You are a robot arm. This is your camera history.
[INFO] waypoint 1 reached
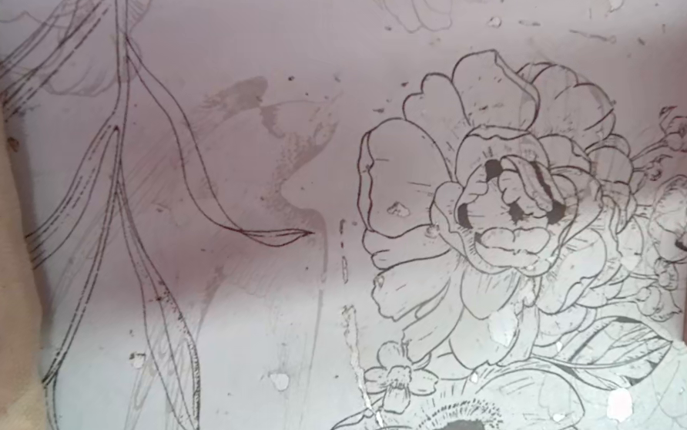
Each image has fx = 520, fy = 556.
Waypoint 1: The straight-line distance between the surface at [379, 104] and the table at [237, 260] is 7 centimetres.
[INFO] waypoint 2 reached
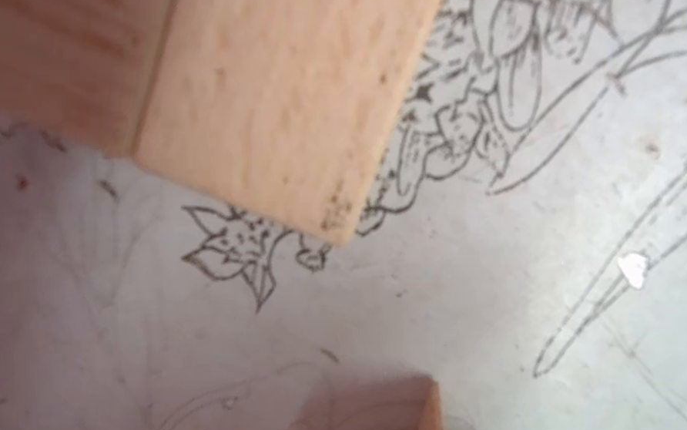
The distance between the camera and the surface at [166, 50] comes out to 7 centimetres.
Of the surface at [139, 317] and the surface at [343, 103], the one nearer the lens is the surface at [343, 103].
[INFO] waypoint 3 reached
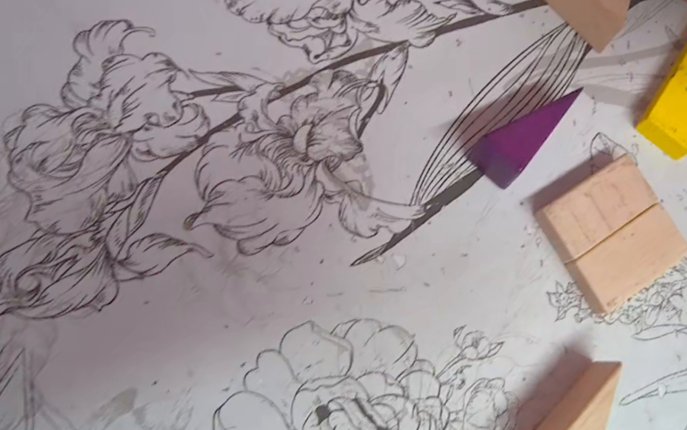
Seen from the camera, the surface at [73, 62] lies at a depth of 29 centimetres.
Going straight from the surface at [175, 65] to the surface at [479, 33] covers 16 centimetres.
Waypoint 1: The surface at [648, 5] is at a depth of 18 centimetres.
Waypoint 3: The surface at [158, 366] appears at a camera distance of 25 centimetres.
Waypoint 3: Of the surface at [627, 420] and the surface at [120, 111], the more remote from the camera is the surface at [120, 111].
